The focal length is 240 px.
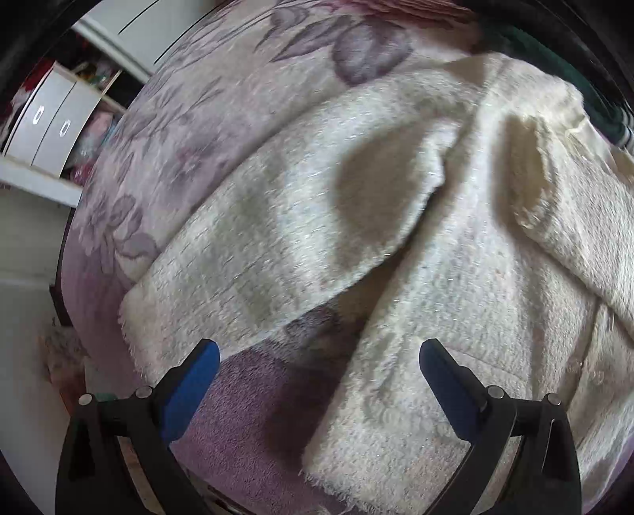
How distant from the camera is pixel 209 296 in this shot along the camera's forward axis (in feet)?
0.61

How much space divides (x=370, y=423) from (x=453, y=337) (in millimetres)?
78

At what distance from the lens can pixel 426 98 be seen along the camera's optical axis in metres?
0.15

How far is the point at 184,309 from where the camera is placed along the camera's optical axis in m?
0.19

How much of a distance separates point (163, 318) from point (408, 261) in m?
0.21

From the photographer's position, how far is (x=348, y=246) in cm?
15.5

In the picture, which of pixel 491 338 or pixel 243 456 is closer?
pixel 491 338

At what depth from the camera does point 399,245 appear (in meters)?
0.14

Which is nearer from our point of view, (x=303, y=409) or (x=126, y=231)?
(x=303, y=409)

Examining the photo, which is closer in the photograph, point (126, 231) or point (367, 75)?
point (367, 75)

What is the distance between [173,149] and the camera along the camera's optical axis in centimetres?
26.3

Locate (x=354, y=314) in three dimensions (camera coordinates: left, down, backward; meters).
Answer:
(-0.025, 0.033, -0.167)

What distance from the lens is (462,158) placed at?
5.11 inches

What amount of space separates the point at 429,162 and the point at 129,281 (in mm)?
344

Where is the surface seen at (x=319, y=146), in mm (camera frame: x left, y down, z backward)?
(-1, -91, -170)

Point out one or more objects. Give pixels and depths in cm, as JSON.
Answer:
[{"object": "jacket", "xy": [456, 301], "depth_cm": 13.6}, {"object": "bed", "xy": [205, 130], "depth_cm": 24.9}]

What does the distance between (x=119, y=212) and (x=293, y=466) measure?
1.326ft

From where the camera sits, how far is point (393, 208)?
0.14 metres
